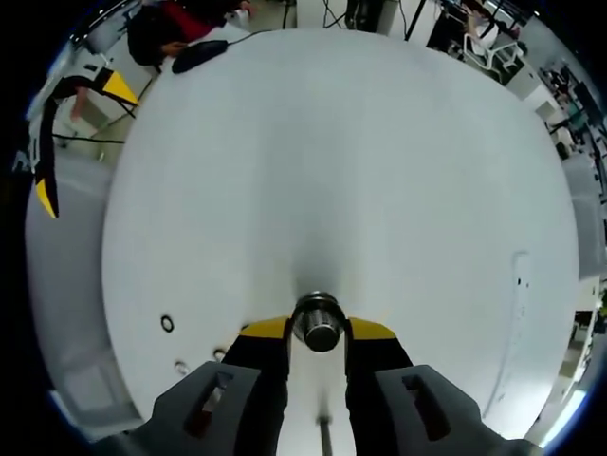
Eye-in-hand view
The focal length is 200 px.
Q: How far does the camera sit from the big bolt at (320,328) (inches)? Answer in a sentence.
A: The big bolt at (320,328) lies at roughly 3.7in from the camera.
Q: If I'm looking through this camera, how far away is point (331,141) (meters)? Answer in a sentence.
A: Point (331,141) lies at roughly 0.185m from the camera.
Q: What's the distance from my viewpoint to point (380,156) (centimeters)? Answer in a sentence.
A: Seen from the camera, point (380,156) lies at a depth of 18.3cm.
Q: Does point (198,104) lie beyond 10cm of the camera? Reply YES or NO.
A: YES
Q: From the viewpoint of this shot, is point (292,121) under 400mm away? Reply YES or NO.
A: YES
